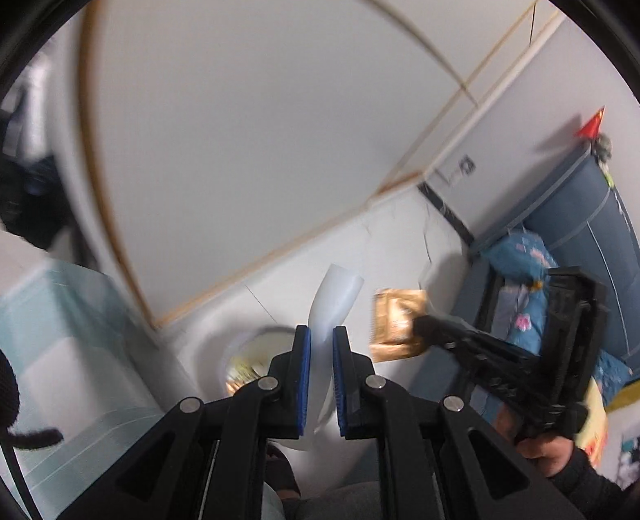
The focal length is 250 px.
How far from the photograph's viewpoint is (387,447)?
0.152 feet

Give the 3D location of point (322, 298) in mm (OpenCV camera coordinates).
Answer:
(1, 18, 120)

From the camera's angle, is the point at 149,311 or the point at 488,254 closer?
the point at 149,311

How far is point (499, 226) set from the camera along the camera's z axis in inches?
39.00

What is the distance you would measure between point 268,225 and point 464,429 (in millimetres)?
402

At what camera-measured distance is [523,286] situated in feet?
1.587

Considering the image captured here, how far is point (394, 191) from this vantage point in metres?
1.021

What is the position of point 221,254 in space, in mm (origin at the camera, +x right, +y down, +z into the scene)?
(-150, -10, 362)

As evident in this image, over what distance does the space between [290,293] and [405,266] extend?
448 millimetres

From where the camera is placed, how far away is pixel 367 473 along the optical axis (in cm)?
39.4

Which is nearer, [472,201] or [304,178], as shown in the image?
[304,178]

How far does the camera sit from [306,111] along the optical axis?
0.767 ft

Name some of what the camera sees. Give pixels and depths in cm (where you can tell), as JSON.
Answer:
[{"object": "white bin", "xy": [245, 345], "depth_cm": 37.1}, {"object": "curled white paper strip", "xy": [338, 294], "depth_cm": 12.0}, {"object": "wrapper", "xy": [395, 321]}]

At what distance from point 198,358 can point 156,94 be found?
19.58 inches

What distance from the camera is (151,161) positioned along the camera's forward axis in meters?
0.147

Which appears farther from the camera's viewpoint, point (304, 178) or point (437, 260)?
point (437, 260)

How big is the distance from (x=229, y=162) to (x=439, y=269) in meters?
0.945

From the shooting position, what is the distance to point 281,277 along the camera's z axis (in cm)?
66.2
